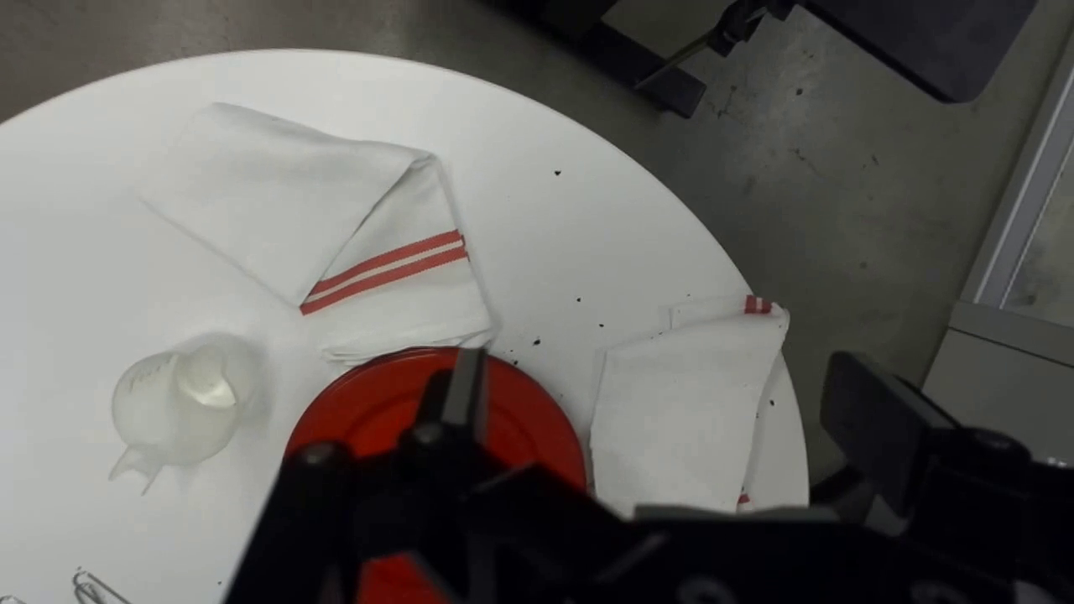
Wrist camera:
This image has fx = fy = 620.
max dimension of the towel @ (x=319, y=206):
27.8cm
